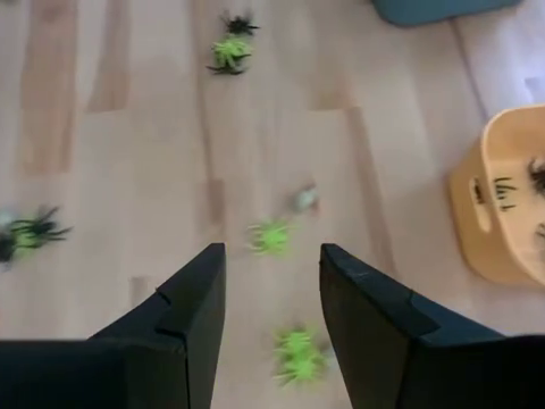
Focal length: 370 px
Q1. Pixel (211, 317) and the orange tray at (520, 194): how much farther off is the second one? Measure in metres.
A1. 0.186 metres

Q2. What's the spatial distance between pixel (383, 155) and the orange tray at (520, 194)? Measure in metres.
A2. 0.095 metres

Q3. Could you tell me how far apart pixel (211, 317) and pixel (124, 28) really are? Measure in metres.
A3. 0.297 metres

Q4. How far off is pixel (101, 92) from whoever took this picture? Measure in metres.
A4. 0.277 metres

